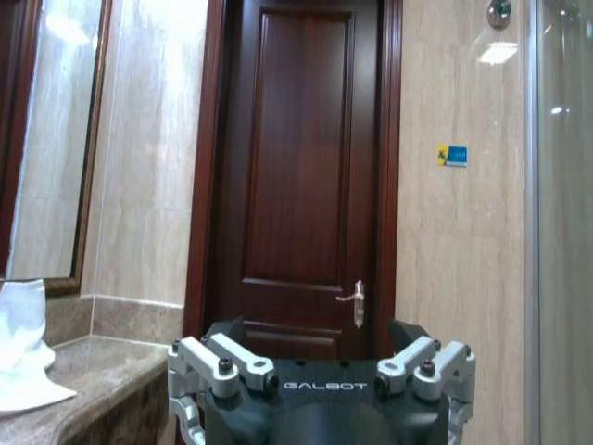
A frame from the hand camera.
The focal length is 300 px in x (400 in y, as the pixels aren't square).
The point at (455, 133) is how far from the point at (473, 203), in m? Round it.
0.22 meters
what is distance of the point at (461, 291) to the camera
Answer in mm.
1146 millimeters
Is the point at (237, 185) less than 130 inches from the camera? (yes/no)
yes
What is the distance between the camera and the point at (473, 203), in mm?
1176 millimeters
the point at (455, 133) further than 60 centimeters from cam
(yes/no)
yes
